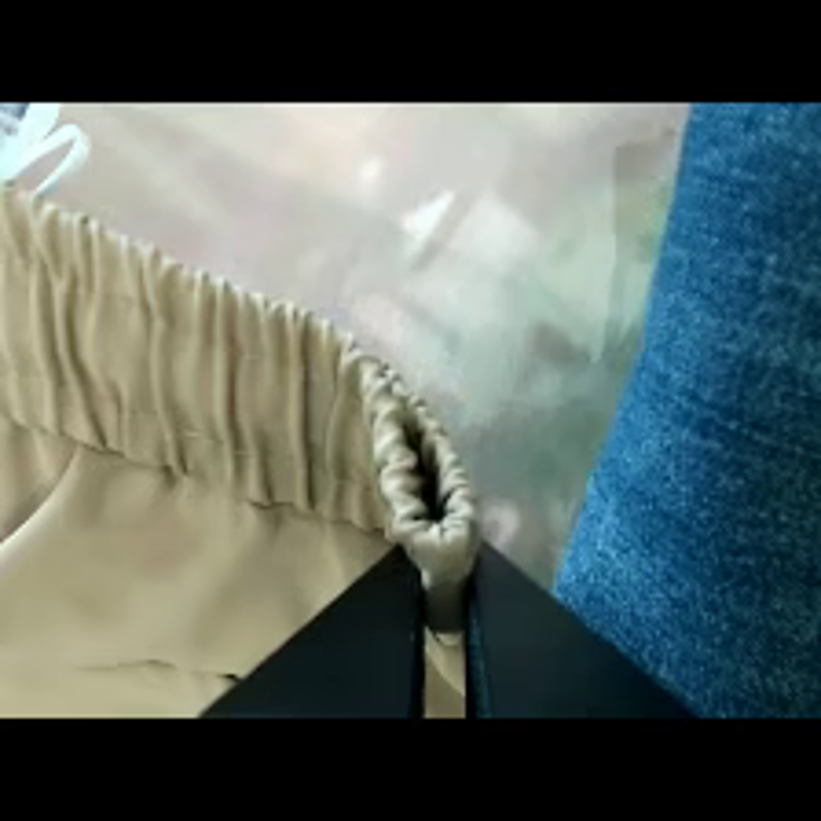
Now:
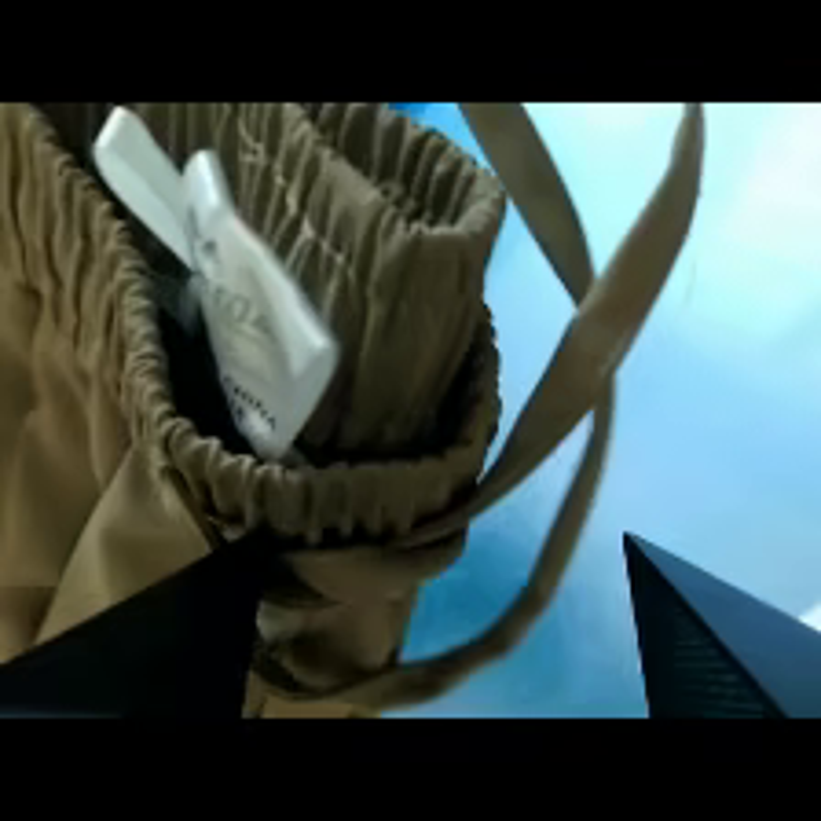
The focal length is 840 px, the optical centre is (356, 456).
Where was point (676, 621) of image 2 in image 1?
on the gripper
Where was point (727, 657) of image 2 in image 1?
on the gripper
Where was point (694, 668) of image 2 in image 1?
on the gripper
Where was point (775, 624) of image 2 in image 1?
on the gripper
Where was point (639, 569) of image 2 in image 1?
on the gripper
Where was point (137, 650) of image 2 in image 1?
on the gripper
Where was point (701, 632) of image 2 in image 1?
on the gripper
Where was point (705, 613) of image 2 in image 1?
on the gripper
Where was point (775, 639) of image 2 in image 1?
on the gripper
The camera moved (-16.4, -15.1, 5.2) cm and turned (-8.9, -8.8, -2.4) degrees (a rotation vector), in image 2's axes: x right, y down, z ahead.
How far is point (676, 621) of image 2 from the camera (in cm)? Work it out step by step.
Match in image 1: it moves with the camera, so can't triangulate
Depth ≈ 13.8 cm
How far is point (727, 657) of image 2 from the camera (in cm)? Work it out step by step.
Match in image 1: it moves with the camera, so can't triangulate
Depth ≈ 12.0 cm
